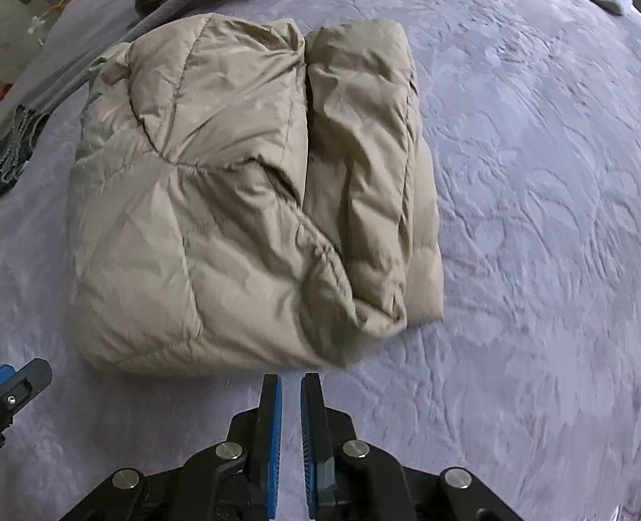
how far away is pixel x=155, y=389 from pixel x=492, y=448
In centimeters, please. Tell me briefly. Just about 25.6cm.
Which has the lower depth value, pixel x=189, y=373 or pixel x=155, y=389? Tell me briefly. Pixel x=189, y=373, it seems.
What's the camera depth reading for pixel x=492, y=448 (centimeters)? Tell me briefly. 15.9cm from the camera.
Range to pixel x=131, y=354 (centimeters)? Tell me briefly. About 15.6cm from the camera.
Please verify whether the lens is less than 20cm from pixel x=339, y=305. yes
Pixel x=339, y=224 and pixel x=36, y=309: how much farther off is the second one (centimeters)? Answer in a sentence. Pixel x=36, y=309 is farther by 16.3cm.
